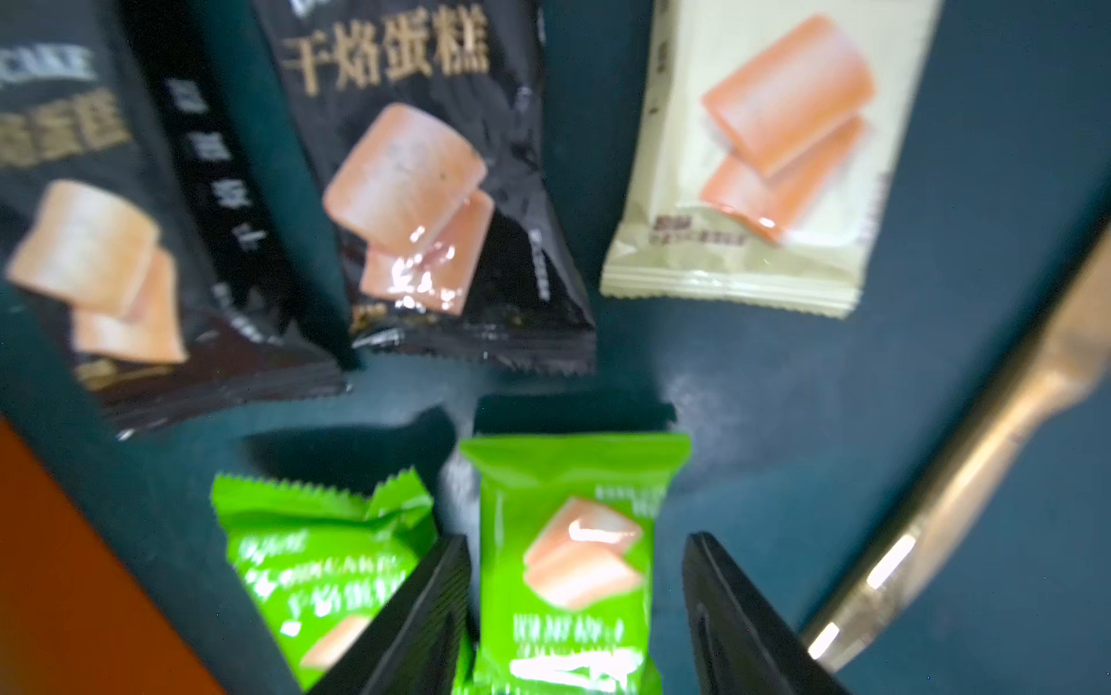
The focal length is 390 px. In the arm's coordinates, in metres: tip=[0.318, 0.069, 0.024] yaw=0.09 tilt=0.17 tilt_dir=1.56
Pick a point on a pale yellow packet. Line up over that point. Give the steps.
Pale yellow packet: pixel (776, 156)
Spot straight below the gripper: (581, 567)
Error right in the picture ≈ 0.032 m
Error up in the picture ≈ 0.085 m
Picture right, in the arm's axes = (cos(yaw), sin(yaw)) = (cos(0.09), sin(0.09)) = (0.996, 0.090)
Picture up, in the arm's axes = (-sin(yaw), cos(yaw)) = (-0.090, 0.996)
Move = error right · picture right + error up · picture up = 0.032 · (0.996, 0.090) + 0.085 · (-0.090, 0.996) = (0.024, 0.088) m
Goal = tip + move = (0.318, 0.069) + (0.024, 0.088) = (0.342, 0.157) m
Length of the move = √(0.024² + 0.088²) = 0.091 m
Lined up before moving (within 0.02 m)? 0.091 ≥ 0.02, so no
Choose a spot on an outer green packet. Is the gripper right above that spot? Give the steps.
Outer green packet: pixel (571, 560)
Spot straight below the gripper: (581, 567)
Error right in the picture ≈ -0.003 m
Error up in the picture ≈ 0.002 m
Picture right, in the arm's axes = (cos(yaw), sin(yaw)) = (cos(0.09), sin(0.09)) = (0.996, 0.090)
Picture up, in the arm's axes = (-sin(yaw), cos(yaw)) = (-0.090, 0.996)
Move = error right · picture right + error up · picture up = -0.003 · (0.996, 0.090) + 0.002 · (-0.090, 0.996) = (-0.003, 0.002) m
Goal = tip + move = (0.318, 0.069) + (-0.003, 0.002) = (0.315, 0.071) m
Length of the move = √((-0.003)² + 0.002²) = 0.004 m
Lined up (within 0.02 m)? 0.004 < 0.02, so yes
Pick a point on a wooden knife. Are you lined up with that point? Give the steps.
Wooden knife: pixel (961, 482)
Spot straight below the gripper: (581, 567)
Error right in the picture ≈ 0.101 m
Error up in the picture ≈ 0.013 m
Picture right, in the arm's axes = (cos(yaw), sin(yaw)) = (cos(0.09), sin(0.09)) = (0.996, 0.090)
Picture up, in the arm's axes = (-sin(yaw), cos(yaw)) = (-0.090, 0.996)
Move = error right · picture right + error up · picture up = 0.101 · (0.996, 0.090) + 0.013 · (-0.090, 0.996) = (0.099, 0.022) m
Goal = tip + move = (0.318, 0.069) + (0.099, 0.022) = (0.417, 0.091) m
Length of the move = √(0.099² + 0.022²) = 0.101 m
Lined up (within 0.02 m)? 0.101 ≥ 0.02, so no
